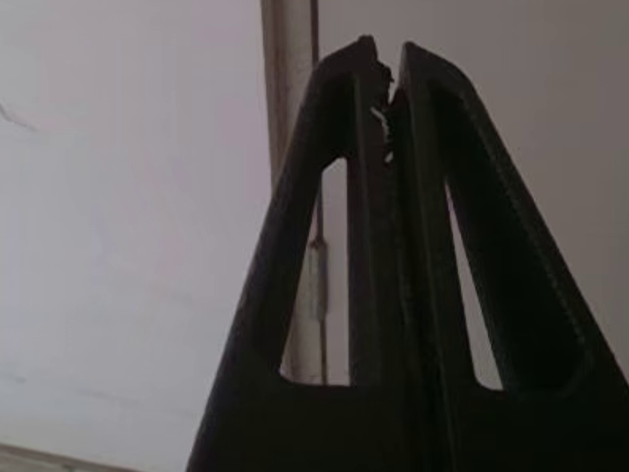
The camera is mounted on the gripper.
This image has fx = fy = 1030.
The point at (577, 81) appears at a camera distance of 73 centimetres.
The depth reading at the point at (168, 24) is 74 centimetres.
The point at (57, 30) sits 76 centimetres from the camera.
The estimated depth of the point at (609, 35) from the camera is 70 centimetres.
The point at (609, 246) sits 84 centimetres from the camera.
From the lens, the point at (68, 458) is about 124 centimetres away.
